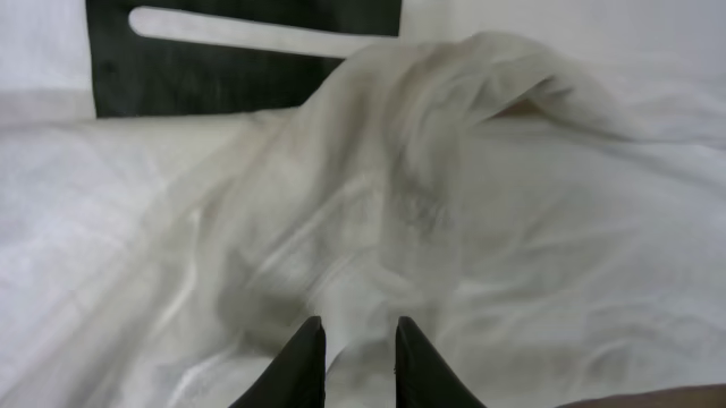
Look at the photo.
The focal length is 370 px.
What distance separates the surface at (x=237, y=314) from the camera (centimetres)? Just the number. 10.7
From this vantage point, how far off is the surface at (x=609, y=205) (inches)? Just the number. 5.4
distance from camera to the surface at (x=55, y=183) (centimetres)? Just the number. 9.6
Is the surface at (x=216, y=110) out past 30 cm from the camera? no
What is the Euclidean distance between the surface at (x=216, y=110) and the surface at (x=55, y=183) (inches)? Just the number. 1.8
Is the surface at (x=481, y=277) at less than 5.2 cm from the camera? no
